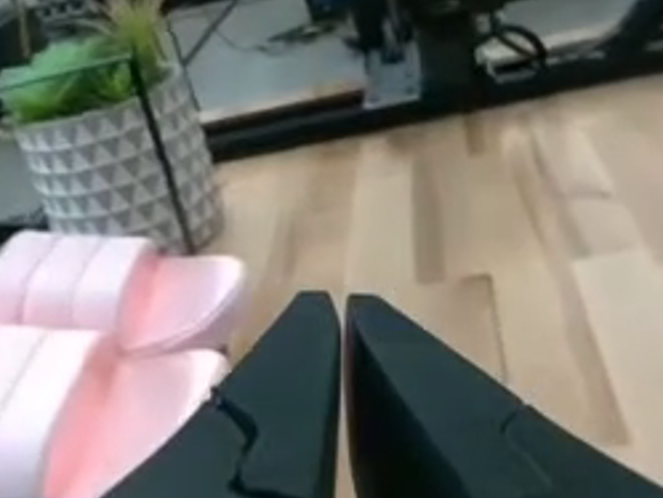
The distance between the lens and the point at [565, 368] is 37 centimetres.
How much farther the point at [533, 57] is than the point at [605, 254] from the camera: 18 centimetres.
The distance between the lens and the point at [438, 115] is 61 centimetres.
